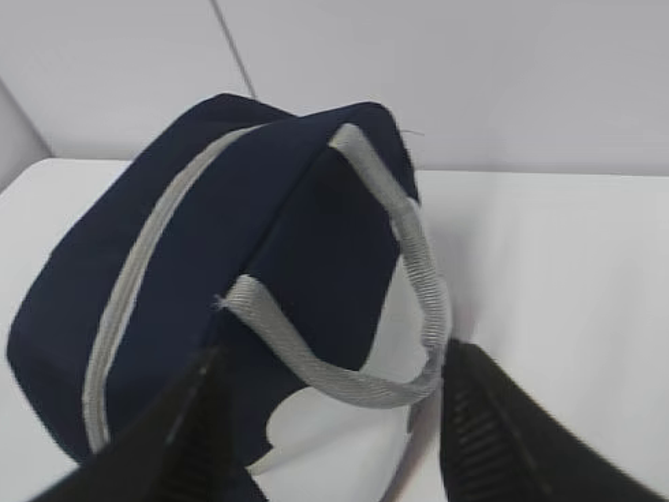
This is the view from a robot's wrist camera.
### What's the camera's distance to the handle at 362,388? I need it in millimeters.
319 millimeters

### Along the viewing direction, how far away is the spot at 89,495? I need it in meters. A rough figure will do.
0.07 meters

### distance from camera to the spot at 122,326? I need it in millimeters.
307 millimeters

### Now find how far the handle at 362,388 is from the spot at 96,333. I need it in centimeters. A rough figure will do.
13 centimeters

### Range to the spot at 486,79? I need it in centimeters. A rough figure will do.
54 centimeters

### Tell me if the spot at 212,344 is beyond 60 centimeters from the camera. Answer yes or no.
no

